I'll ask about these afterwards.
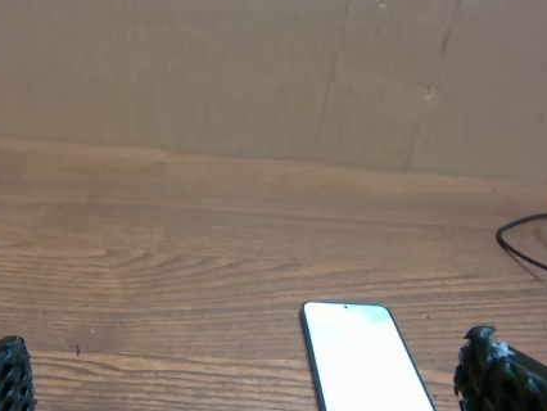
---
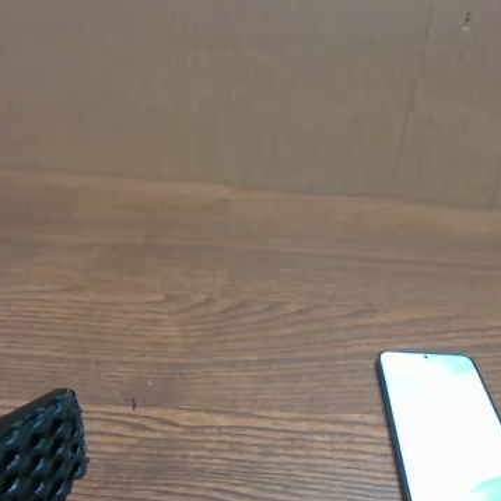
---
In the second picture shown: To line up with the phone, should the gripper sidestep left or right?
Right
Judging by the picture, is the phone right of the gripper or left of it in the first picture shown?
Right
